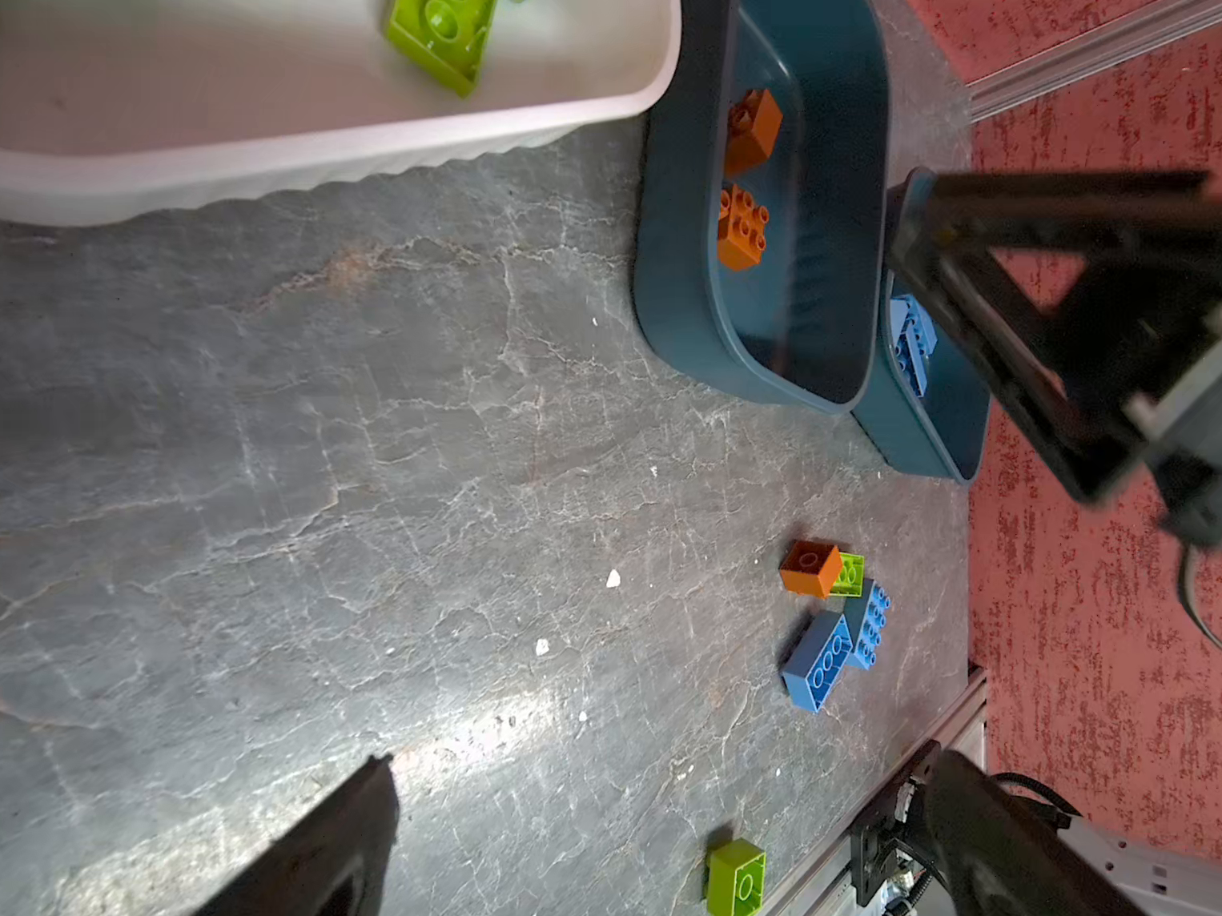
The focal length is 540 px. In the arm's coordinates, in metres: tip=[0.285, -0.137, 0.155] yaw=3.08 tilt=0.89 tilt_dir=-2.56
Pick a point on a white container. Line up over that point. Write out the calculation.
White container: at (79, 111)
Going straight down, the gripper lands at: (374, 633)
Offset right in the picture ≈ -0.075 m
Offset up in the picture ≈ 0.143 m
Picture right, in the arm's axes = (cos(yaw), sin(yaw)) = (cos(3.08), sin(3.08)) = (-0.998, 0.062)
Picture up, in the arm's axes = (-sin(yaw), cos(yaw)) = (-0.062, -0.998)
Move = offset right * picture right + offset up * picture up = -0.075 * (-0.998, 0.062) + 0.143 * (-0.062, -0.998) = (0.066, -0.147) m
New position = tip + move = (0.285, -0.137) + (0.066, -0.147) = (0.351, -0.284) m
Distance to move = sqrt(0.066^2 + (-0.147)^2) = 0.161 m
Lined up before the move (within 0.02 m)? 0.161 >= 0.02, so no
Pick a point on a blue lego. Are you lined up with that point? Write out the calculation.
Blue lego: at (816, 662)
Going straight down, the gripper lands at: (374, 633)
Offset right in the picture ≈ 0.280 m
Offset up in the picture ≈ -0.066 m
Picture right, in the arm's axes = (cos(yaw), sin(yaw)) = (cos(3.08), sin(3.08)) = (-0.998, 0.062)
Picture up, in the arm's axes = (-sin(yaw), cos(yaw)) = (-0.062, -0.998)
Move = offset right * picture right + offset up * picture up = 0.280 * (-0.998, 0.062) + (-0.066) * (-0.062, -0.998) = (-0.275, 0.083) m
New position = tip + move = (0.285, -0.137) + (-0.275, 0.083) = (0.010, -0.054) m
Distance to move = sqrt((-0.275)^2 + 0.083^2) = 0.287 m
Lined up (within 0.02 m)? 0.287 >= 0.02, so no
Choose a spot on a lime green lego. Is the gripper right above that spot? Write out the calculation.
Lime green lego: at (736, 865)
Going straight down, the gripper lands at: (374, 633)
Offset right in the picture ≈ 0.194 m
Offset up in the picture ≈ -0.161 m
Picture right, in the arm's axes = (cos(yaw), sin(yaw)) = (cos(3.08), sin(3.08)) = (-0.998, 0.062)
Picture up, in the arm's axes = (-sin(yaw), cos(yaw)) = (-0.062, -0.998)
Move = offset right * picture right + offset up * picture up = 0.194 * (-0.998, 0.062) + (-0.161) * (-0.062, -0.998) = (-0.184, 0.173) m
New position = tip + move = (0.285, -0.137) + (-0.184, 0.173) = (0.101, 0.036) m
Distance to move = sqrt((-0.184)^2 + 0.173^2) = 0.253 m
Lined up (within 0.02 m)? 0.253 >= 0.02, so no
